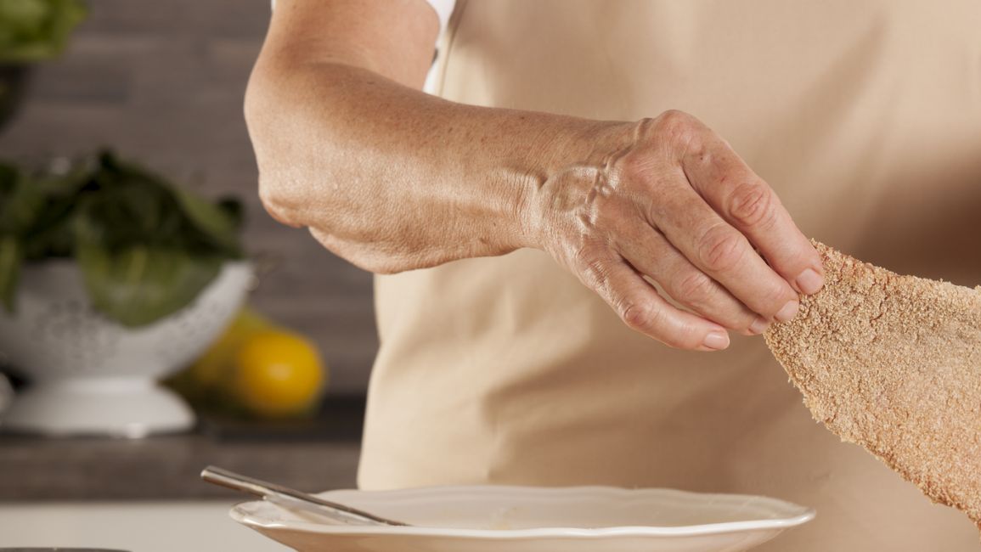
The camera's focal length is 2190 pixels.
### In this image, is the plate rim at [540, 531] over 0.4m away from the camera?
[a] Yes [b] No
[a]

